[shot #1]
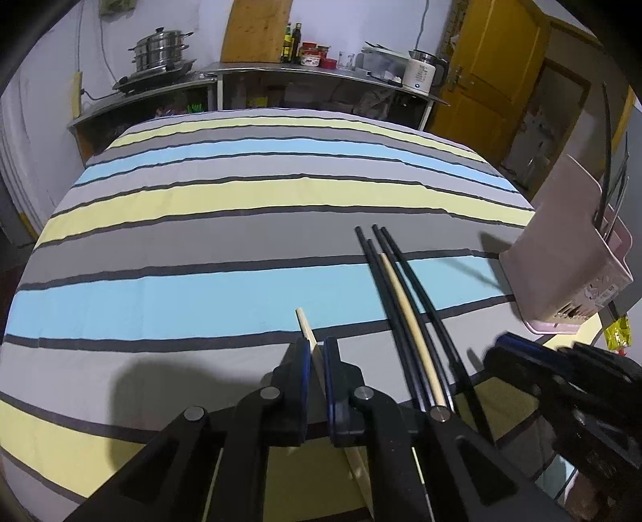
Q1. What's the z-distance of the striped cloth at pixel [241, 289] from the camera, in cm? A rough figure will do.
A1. 14 centimeters

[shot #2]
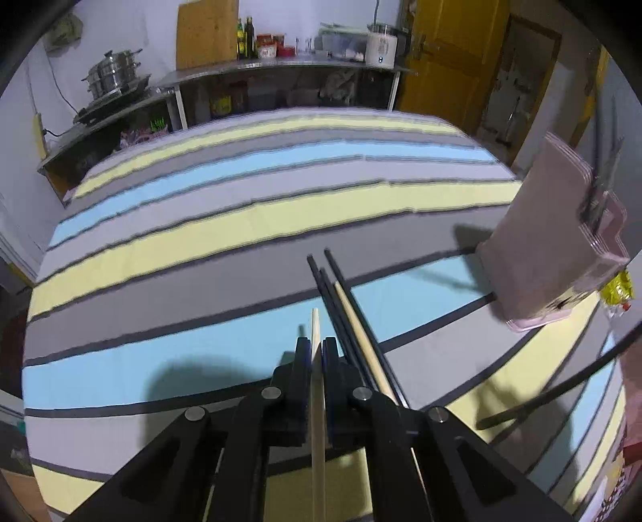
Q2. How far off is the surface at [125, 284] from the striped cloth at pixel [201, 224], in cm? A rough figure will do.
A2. 9 centimeters

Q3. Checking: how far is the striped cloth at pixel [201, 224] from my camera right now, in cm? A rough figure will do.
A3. 20 centimeters

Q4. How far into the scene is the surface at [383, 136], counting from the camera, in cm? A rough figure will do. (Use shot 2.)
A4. 32 centimeters

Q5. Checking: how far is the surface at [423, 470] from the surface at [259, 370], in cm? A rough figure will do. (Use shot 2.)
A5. 11 centimeters

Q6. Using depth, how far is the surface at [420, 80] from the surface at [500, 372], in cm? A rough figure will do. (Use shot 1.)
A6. 128 centimeters

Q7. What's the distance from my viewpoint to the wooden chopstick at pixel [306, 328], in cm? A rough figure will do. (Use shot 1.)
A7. 13 centimeters

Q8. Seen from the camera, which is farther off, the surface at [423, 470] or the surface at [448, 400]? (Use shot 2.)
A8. The surface at [448, 400]

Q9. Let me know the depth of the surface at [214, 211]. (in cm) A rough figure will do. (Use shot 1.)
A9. 18 centimeters

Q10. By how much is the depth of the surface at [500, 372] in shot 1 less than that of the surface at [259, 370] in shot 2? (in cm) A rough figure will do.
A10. 4 centimeters

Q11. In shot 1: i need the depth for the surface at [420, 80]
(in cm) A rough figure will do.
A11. 80 centimeters

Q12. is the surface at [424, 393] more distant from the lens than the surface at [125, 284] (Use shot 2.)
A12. No

